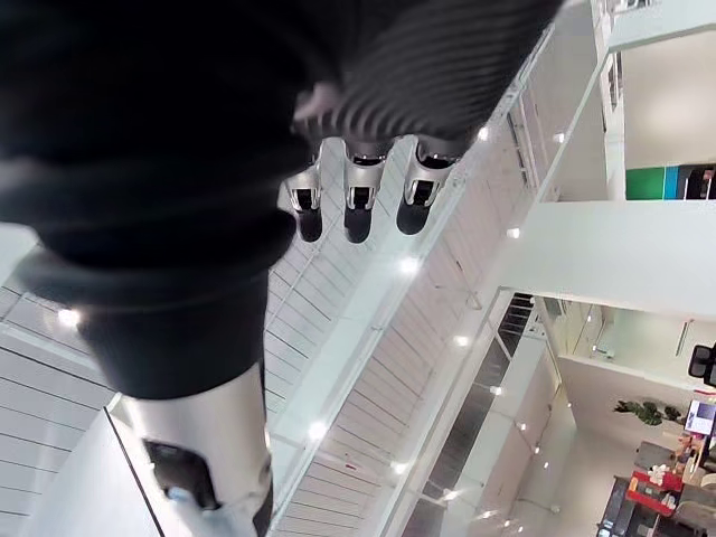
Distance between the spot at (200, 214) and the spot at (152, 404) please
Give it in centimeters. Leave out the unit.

4.0

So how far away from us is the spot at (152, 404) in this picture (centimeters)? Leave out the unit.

6.5

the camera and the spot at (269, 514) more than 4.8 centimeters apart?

yes

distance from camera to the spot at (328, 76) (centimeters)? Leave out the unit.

6.0

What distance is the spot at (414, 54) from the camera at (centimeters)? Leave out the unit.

6.3

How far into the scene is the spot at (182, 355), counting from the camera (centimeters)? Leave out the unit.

6.0

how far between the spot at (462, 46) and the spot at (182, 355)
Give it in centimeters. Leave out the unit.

7.7

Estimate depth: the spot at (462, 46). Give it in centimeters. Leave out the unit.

6.4

